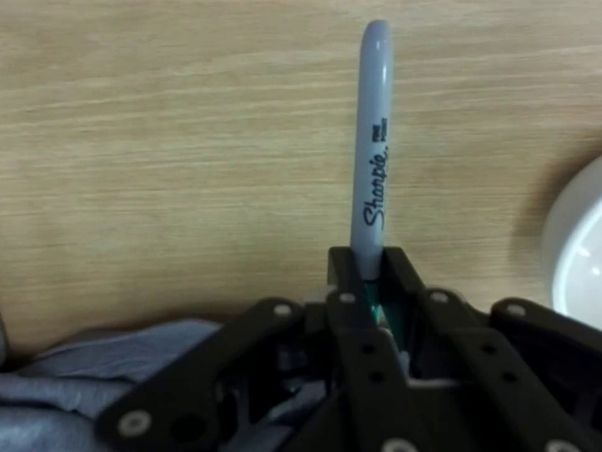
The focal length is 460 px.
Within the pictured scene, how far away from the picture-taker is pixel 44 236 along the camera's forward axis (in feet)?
0.905

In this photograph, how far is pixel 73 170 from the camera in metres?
0.257

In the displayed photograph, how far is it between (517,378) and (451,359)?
15 millimetres

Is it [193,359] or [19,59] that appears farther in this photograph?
[19,59]

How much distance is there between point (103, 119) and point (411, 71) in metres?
0.165

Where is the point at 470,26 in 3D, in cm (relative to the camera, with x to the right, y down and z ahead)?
(8.3, -9.8, 23.0)

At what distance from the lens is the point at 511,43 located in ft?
0.767

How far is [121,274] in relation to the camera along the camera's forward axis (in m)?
0.290

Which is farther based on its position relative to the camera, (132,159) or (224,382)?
(132,159)

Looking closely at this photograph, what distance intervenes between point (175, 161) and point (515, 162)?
19.0cm

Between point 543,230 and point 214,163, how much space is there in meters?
0.194

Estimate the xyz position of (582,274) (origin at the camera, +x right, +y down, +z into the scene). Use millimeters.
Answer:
(176, 30, 295)

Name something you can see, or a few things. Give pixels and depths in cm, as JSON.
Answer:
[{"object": "marker", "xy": [374, 126], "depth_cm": 15.1}]

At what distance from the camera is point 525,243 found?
0.937ft

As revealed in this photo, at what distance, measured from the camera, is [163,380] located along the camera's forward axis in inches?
3.64

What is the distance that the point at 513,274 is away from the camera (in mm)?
296

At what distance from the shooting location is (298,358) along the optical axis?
12.1cm

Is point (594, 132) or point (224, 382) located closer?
point (224, 382)
